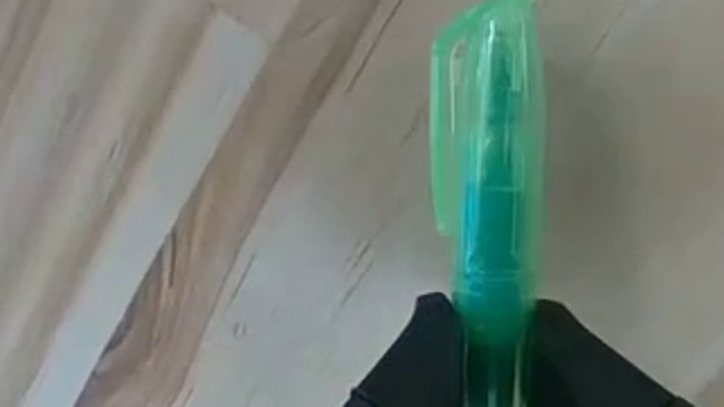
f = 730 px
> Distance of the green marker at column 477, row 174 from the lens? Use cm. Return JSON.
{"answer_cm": 9.6}
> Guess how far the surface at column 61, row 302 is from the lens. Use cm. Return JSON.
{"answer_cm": 12.9}
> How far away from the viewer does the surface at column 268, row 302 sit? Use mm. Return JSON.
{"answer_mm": 126}
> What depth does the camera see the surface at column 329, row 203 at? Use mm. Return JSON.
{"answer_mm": 119}
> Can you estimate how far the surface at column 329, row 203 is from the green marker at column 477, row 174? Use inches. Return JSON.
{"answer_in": 1.2}
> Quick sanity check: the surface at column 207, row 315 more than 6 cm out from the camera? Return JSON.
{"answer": true}
